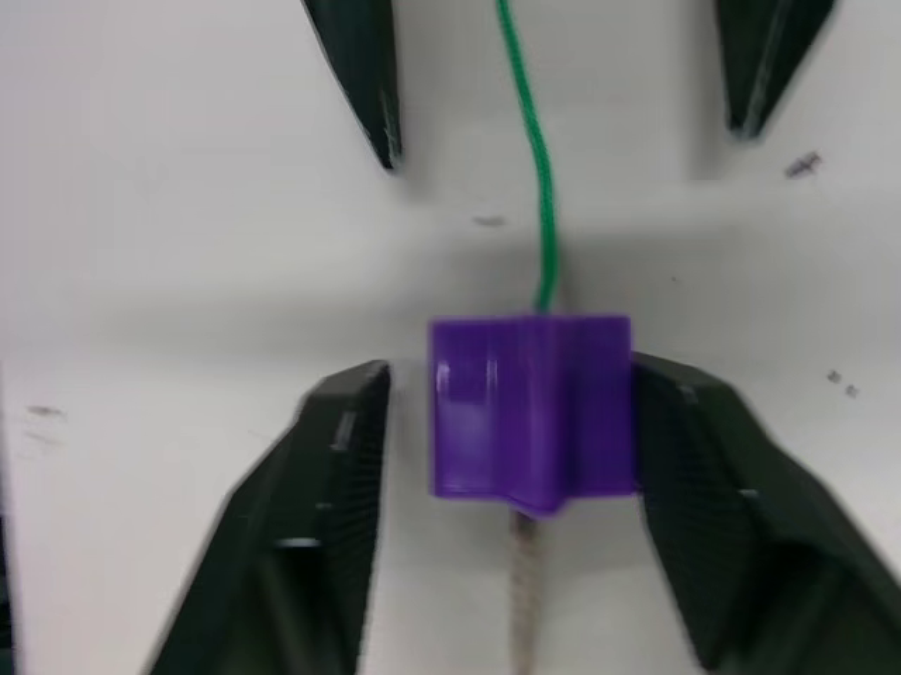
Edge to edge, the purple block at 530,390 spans 3.2 centimeters.
